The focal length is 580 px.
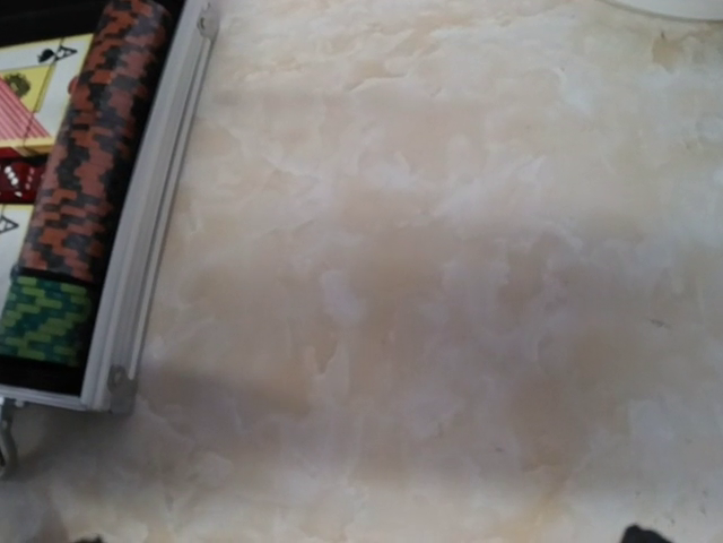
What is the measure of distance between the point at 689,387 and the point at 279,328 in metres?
0.161

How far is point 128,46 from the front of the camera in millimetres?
241

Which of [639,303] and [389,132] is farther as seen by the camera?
[389,132]

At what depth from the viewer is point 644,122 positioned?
231mm

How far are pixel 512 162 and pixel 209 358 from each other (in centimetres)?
15.0

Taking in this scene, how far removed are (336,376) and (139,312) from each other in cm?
8.8

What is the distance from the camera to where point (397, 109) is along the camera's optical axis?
25.3 centimetres

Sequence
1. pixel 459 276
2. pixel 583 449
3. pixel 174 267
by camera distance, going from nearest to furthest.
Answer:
pixel 583 449 < pixel 459 276 < pixel 174 267

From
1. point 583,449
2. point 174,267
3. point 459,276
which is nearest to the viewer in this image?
point 583,449

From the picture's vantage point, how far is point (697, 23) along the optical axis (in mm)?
240

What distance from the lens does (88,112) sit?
22.9 cm

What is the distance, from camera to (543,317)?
214 millimetres

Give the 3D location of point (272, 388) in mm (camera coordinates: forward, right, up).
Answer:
(224, -33, -46)

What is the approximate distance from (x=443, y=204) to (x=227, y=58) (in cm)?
13.8

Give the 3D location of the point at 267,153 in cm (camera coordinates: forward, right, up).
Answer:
(25.8, -4.0, 5.4)

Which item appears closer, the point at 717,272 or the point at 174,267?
the point at 717,272

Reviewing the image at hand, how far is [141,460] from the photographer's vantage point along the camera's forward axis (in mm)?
223

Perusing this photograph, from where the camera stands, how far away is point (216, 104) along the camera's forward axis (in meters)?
0.272

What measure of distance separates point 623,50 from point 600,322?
0.429 feet

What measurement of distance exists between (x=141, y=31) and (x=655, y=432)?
0.275 m

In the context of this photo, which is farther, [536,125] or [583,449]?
[536,125]

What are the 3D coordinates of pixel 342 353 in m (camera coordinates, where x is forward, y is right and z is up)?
(0.223, -0.005, -0.032)

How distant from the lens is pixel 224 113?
0.270 m
